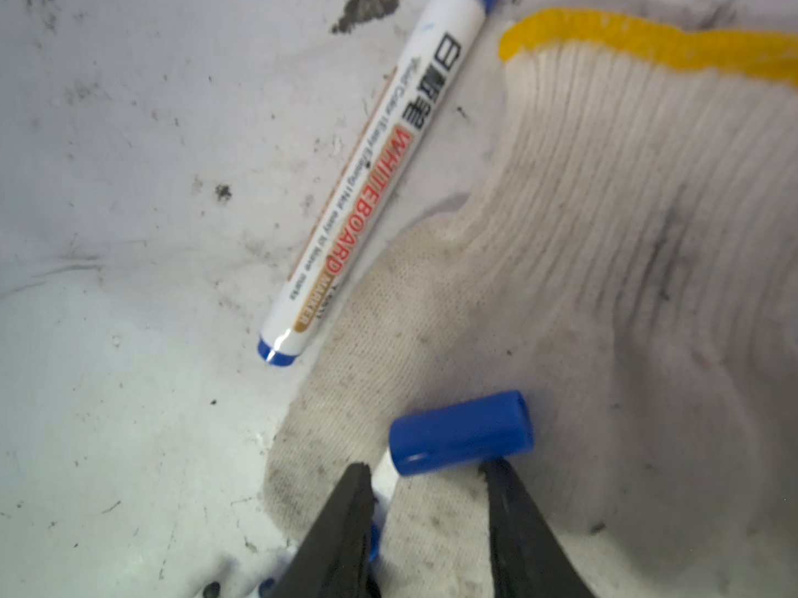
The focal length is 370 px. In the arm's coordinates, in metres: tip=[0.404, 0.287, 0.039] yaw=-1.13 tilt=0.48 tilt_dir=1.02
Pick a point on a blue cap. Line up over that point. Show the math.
Blue cap: at (462, 431)
Where the gripper would land: (420, 479)
Offset right in the image ≈ 0.011 m
Offset up in the image ≈ 0.014 m
Image right, in the arm's axes = (cos(yaw), sin(yaw)) = (cos(-1.13), sin(-1.13)) = (0.427, -0.904)
Image up, in the arm's axes = (-sin(yaw), cos(yaw)) = (0.904, 0.427)
Move = offset right * image right + offset up * image up = 0.011 * (0.427, -0.904) + 0.014 * (0.904, 0.427) = (0.017, -0.004) m
Goal = tip + move = (0.404, 0.287) + (0.017, -0.004) = (0.421, 0.283) m
Distance to move = sqrt(0.017^2 + (-0.004)^2) = 0.017 m
Already lined up (within 0.02 m)? 0.017 < 0.02, so yes
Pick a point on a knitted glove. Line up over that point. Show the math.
Knitted glove: at (615, 291)
Where the gripper would land: (420, 479)
Offset right in the image ≈ 0.045 m
Offset up in the image ≈ 0.046 m
Image right, in the arm's axes = (cos(yaw), sin(yaw)) = (cos(-1.13), sin(-1.13)) = (0.427, -0.904)
Image up, in the arm's axes = (-sin(yaw), cos(yaw)) = (0.904, 0.427)
Move = offset right * image right + offset up * image up = 0.045 * (0.427, -0.904) + 0.046 * (0.904, 0.427) = (0.061, -0.021) m
Goal = tip + move = (0.404, 0.287) + (0.061, -0.021) = (0.465, 0.266) m
Distance to move = sqrt(0.061^2 + (-0.021)^2) = 0.065 m
Already lined up (within 0.02 m)? 0.065 >= 0.02, so no
